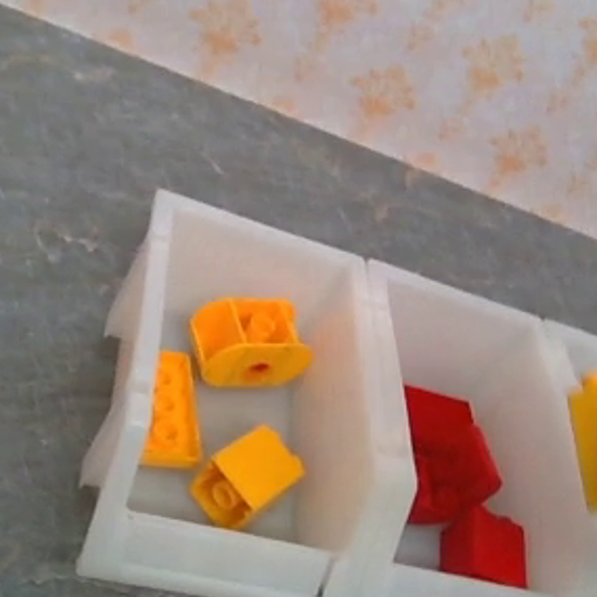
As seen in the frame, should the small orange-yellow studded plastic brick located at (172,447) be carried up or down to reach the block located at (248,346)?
up
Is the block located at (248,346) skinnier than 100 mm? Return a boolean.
true
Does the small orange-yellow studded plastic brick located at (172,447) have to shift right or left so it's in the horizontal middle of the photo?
right
